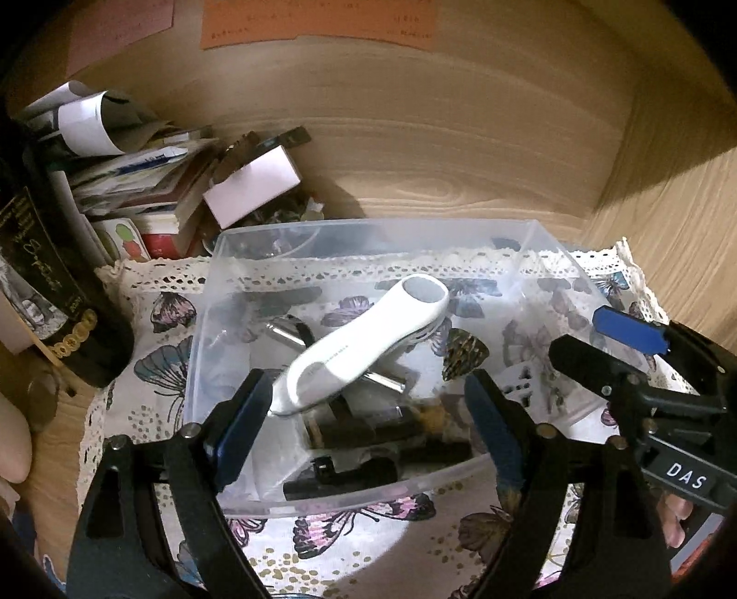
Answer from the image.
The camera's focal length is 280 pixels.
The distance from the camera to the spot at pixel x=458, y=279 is 25.9 centimetres.
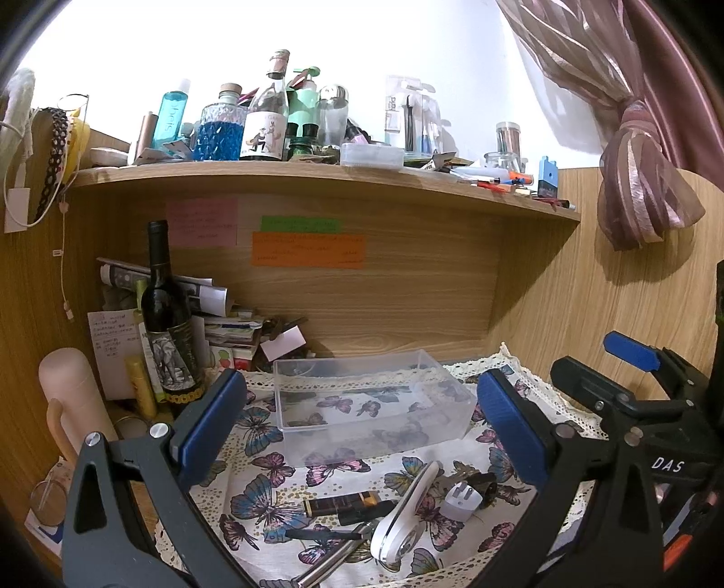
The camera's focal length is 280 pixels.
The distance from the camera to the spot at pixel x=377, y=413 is 41.0 centimetres.
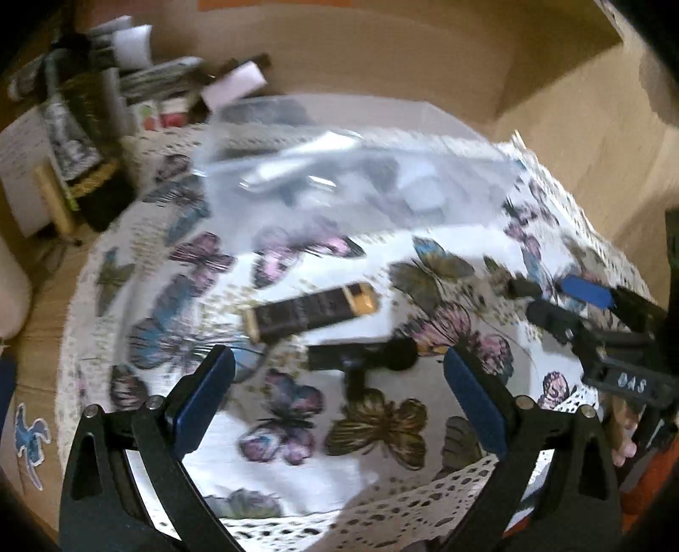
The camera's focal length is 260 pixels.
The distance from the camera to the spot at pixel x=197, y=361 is 12.5 centimetres.
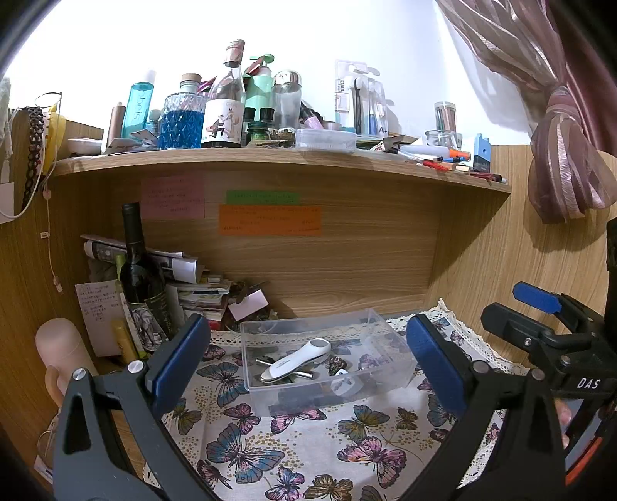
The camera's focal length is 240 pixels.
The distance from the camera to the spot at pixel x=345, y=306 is 55.7 centimetres.
